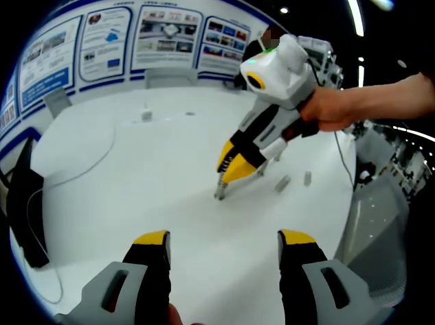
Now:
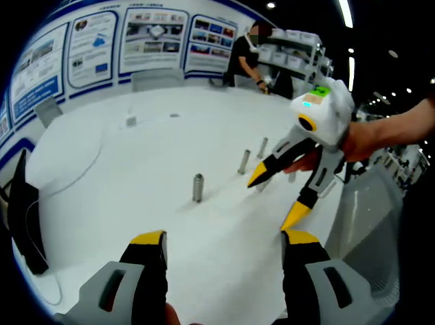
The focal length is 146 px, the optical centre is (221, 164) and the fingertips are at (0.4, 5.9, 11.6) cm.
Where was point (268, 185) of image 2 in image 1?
[285, 188]
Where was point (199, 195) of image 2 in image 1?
[222, 193]
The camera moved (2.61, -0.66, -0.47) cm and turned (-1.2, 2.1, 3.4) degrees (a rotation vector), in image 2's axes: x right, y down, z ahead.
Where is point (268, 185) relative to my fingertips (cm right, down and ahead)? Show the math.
In image 1: (285, 188)
Lens distortion: too large to triangulate
Depth by eye ~ 30.3 cm
Right of the camera ~ 10.0 cm
Down from the camera ~ 4.6 cm
Offset = (right, down, depth) - fingertips = (10.0, 4.6, 30.3) - (0.4, 5.9, 11.6) = (9.6, -1.3, 18.7) cm
Would the fingertips close on that exact spot? no
